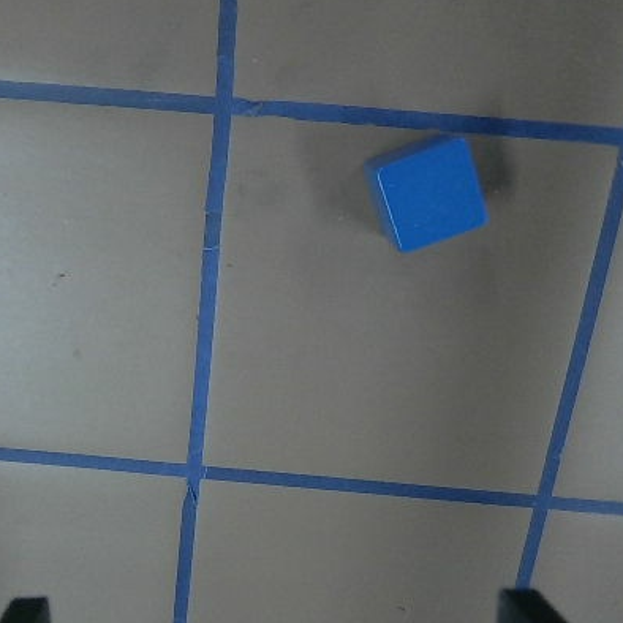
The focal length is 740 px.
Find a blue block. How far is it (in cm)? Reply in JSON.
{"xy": [424, 185], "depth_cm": 39.1}
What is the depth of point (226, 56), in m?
0.423
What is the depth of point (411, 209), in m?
0.395
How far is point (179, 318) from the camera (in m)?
0.473
